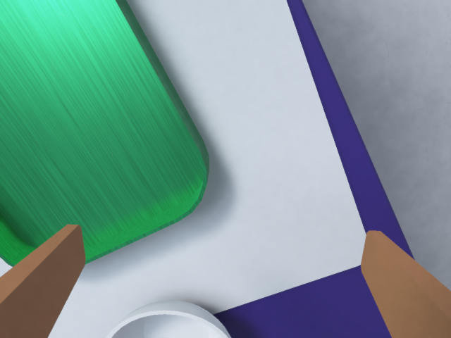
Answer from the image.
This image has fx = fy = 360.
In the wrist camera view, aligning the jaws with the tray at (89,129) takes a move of 8 cm left and 1 cm up.
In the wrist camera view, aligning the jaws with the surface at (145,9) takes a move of 4 cm left and 8 cm up.
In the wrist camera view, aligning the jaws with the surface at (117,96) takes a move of 6 cm left and 3 cm up.
